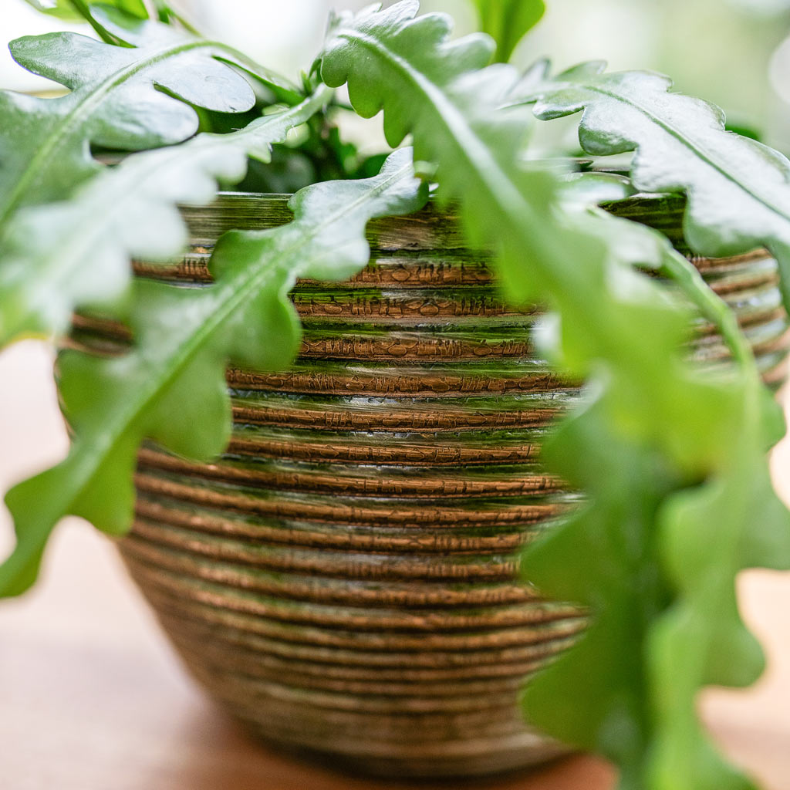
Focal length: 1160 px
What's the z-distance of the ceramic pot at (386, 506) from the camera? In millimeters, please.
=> 271
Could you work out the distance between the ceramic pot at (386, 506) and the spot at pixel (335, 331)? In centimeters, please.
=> 4.4
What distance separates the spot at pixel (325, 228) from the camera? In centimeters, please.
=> 24.6
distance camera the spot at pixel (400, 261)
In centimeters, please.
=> 25.6
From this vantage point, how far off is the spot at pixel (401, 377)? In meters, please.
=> 0.259
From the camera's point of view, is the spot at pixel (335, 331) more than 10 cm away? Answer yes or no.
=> Yes.
